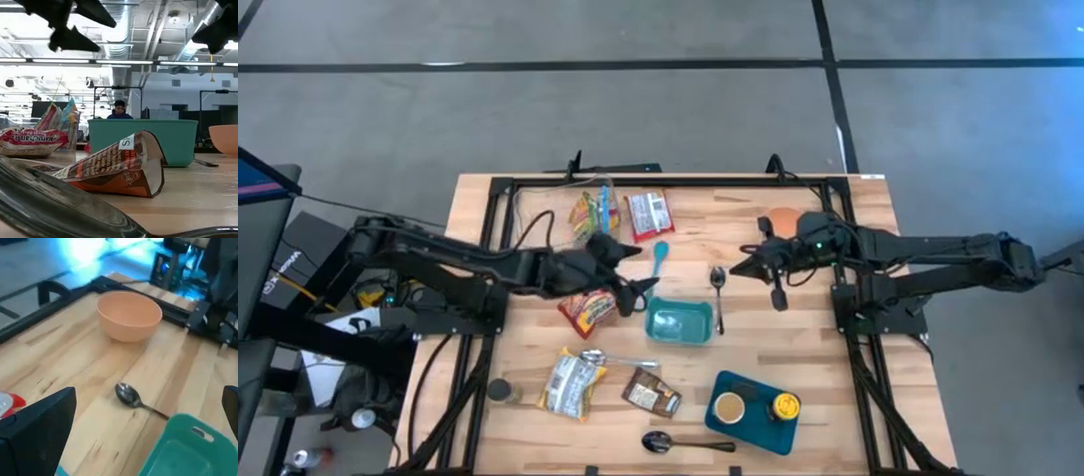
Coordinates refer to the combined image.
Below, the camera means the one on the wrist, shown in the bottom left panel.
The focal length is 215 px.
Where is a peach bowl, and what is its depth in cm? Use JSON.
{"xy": [129, 316], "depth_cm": 54.3}
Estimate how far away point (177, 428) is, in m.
0.318
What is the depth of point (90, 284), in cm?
64.9
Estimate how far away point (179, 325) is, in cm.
59.6
